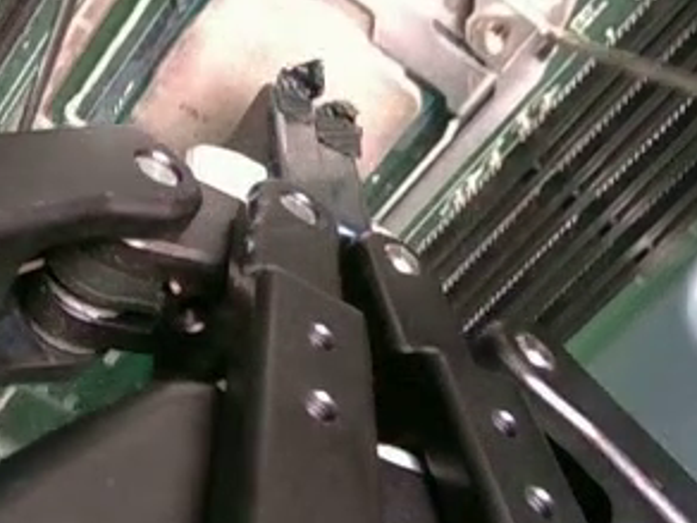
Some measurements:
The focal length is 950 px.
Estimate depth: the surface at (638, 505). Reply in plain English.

Close to 11.0 centimetres.

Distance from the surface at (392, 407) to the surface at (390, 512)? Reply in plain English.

Best guess: 2.0 centimetres.

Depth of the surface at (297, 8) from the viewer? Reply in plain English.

About 15.8 centimetres from the camera.

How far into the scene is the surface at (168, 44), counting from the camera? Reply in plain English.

It's roughly 16.1 centimetres from the lens.

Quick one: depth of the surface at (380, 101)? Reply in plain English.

Close to 16.7 centimetres.

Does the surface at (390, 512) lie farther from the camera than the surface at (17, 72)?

no

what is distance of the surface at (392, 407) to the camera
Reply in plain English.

Its depth is about 10.7 centimetres.

